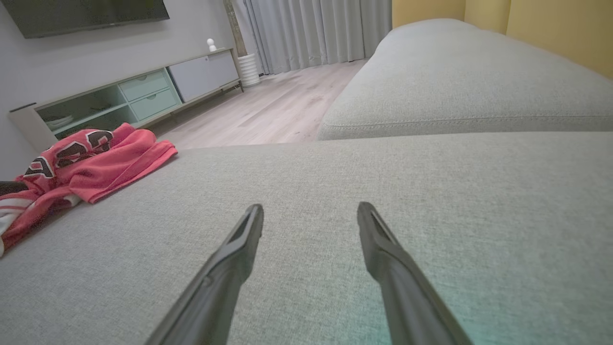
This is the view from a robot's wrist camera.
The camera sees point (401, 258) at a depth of 75 millimeters.
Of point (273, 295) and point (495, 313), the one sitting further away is point (273, 295).
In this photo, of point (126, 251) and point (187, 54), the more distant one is point (187, 54).
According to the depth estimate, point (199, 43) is 2613 millimeters from the camera.
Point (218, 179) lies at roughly 268 millimeters from the camera.
